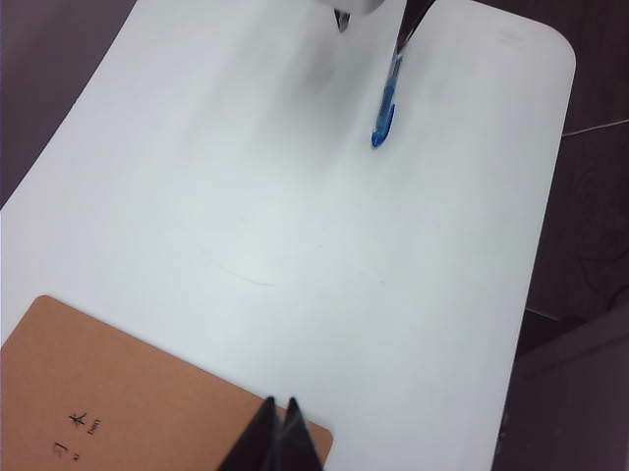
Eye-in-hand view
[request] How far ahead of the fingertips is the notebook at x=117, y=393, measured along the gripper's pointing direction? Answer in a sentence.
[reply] The gripper's remaining advance to be level with the notebook at x=117, y=393 is 16.6 cm.
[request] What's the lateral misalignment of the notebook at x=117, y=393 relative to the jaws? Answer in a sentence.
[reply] The lateral move that lines the hand up with the notebook at x=117, y=393 is 14.3 cm to the left.
